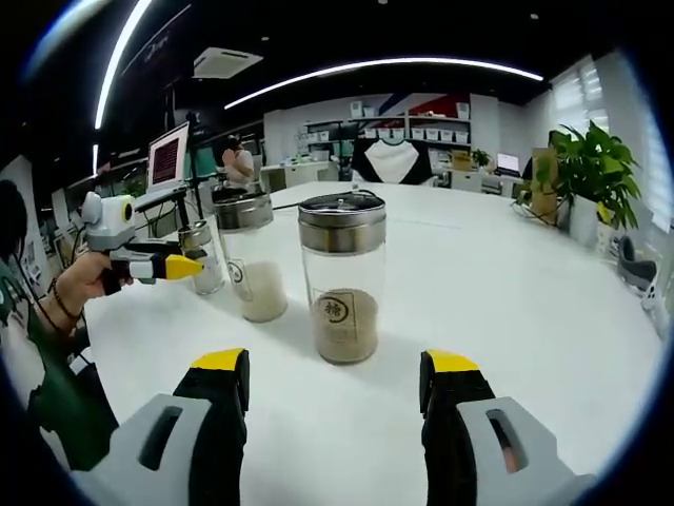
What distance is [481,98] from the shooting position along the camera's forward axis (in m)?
3.053

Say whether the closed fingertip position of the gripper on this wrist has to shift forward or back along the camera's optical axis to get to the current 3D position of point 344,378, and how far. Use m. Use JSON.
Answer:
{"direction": "forward", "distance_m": 0.021}

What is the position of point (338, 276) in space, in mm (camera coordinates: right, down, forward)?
(2, 14, 126)

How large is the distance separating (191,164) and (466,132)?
4.726 m

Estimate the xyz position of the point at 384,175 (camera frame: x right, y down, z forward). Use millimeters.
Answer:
(281, -440, 1196)

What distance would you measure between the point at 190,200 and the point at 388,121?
4356mm

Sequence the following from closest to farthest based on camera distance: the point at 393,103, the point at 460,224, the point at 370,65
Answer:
the point at 460,224
the point at 370,65
the point at 393,103

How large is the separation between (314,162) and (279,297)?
381.8cm

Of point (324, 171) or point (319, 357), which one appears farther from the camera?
point (324, 171)

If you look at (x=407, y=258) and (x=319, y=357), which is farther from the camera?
(x=407, y=258)

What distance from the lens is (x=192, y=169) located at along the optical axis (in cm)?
149.3

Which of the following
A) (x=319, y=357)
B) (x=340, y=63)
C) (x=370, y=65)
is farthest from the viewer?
(x=370, y=65)

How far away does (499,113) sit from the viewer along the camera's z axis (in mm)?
2988

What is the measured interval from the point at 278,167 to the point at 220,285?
350.0 cm

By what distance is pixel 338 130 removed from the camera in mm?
3522

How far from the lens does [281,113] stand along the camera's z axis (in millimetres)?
5189

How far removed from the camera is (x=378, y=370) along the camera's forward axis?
15.4 centimetres

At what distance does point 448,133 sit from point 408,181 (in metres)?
3.787

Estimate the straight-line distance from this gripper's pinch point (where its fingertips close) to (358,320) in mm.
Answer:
17

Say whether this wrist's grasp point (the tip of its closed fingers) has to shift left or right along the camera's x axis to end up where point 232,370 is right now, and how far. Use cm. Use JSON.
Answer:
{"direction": "left", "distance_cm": 5.7}

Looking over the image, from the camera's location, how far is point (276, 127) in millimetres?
5429

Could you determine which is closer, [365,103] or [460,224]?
[460,224]

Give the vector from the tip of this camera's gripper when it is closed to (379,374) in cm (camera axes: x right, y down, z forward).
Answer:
(2.2, 3.8, 2.2)

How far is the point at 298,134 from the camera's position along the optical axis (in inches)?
207.73

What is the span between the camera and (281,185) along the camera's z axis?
3528 millimetres

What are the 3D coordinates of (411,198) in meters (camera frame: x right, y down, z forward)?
(0.258, -0.184, 0.713)

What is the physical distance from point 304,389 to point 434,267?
237mm
